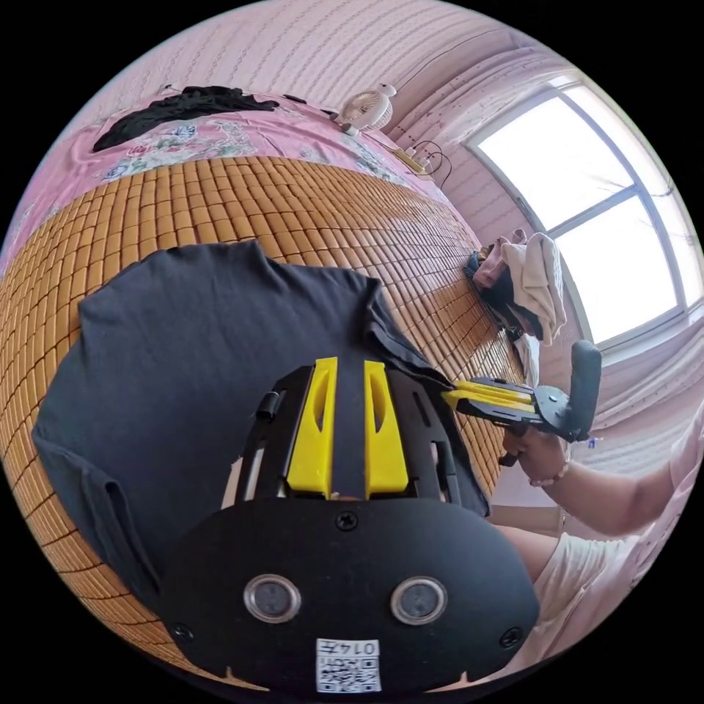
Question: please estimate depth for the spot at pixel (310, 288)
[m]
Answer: 0.278

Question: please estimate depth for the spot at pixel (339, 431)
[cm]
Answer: 24.1

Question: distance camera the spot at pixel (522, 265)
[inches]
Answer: 18.2

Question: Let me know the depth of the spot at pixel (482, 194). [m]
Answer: 1.288

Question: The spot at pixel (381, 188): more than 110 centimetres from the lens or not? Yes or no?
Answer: no

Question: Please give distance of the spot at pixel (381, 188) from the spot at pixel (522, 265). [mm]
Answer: 515

